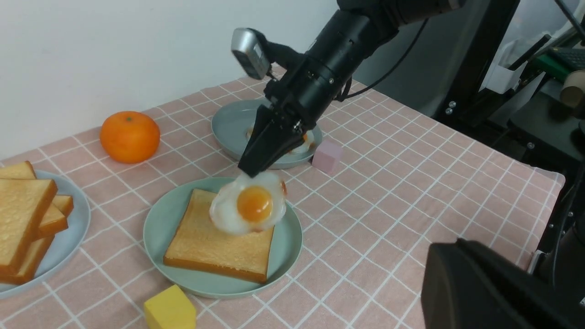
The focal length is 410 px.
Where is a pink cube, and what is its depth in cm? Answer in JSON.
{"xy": [327, 152], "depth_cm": 65.5}
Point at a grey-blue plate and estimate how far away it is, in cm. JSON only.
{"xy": [70, 238], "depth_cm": 45.8}
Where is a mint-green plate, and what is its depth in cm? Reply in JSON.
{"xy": [206, 284], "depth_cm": 44.9}
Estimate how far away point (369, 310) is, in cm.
48.3
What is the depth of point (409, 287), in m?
0.524
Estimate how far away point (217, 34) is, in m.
0.745
